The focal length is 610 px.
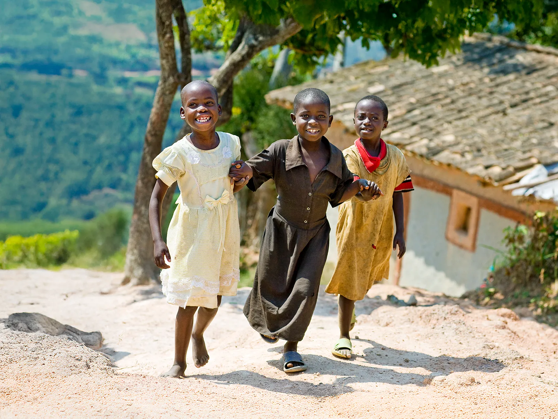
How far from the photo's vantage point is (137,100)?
22.1m

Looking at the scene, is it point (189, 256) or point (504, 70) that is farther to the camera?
point (504, 70)

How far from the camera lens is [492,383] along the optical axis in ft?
10.9

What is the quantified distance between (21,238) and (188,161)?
26.8 ft

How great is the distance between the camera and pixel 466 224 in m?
8.26

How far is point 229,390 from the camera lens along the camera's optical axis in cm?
312

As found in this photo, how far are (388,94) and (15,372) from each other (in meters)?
7.63

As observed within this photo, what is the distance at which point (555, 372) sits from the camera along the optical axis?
3.68m

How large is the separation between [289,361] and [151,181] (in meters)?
3.74

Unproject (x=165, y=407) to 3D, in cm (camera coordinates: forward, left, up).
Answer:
(278, 52, -90)

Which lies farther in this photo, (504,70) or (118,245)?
(118,245)

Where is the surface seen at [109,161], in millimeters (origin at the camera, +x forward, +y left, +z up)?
(20500, 5719, 1605)

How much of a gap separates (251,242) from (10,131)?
11.0m

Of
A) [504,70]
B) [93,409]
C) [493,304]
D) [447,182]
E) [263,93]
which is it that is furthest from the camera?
[263,93]

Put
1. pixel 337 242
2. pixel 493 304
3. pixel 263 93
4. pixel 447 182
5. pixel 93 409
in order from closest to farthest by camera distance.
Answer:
pixel 93 409, pixel 337 242, pixel 493 304, pixel 447 182, pixel 263 93

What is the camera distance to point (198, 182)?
3.22m

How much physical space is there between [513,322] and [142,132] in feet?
60.1

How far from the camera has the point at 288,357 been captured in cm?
348

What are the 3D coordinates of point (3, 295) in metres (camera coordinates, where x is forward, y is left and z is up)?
(5.71, 2.58, -0.81)

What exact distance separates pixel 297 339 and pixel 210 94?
1.42 m

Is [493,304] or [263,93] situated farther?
[263,93]

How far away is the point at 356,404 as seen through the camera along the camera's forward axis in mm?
3055

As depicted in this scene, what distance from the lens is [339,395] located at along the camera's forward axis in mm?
3158
